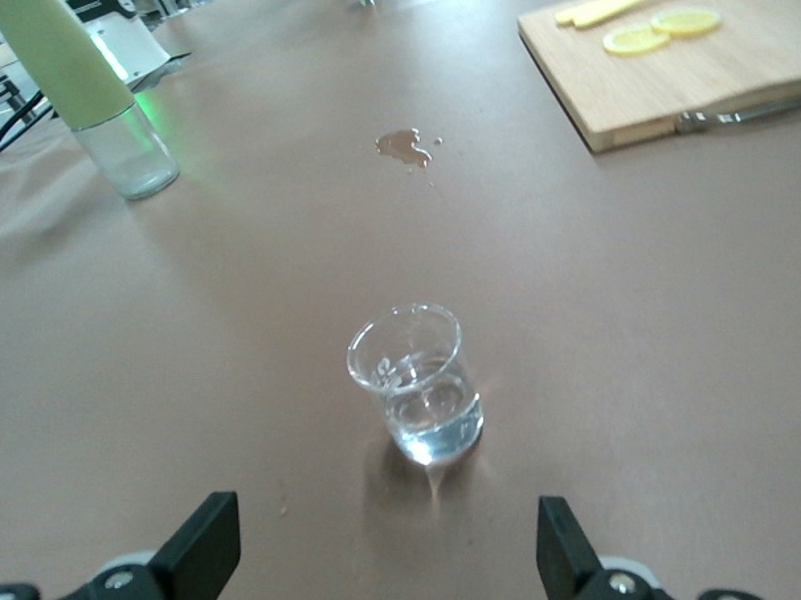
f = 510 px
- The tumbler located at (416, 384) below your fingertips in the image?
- no
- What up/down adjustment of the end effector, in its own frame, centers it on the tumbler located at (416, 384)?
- 0.9 in up
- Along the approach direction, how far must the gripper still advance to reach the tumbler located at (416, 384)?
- 2.9 in
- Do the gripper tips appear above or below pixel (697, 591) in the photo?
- above
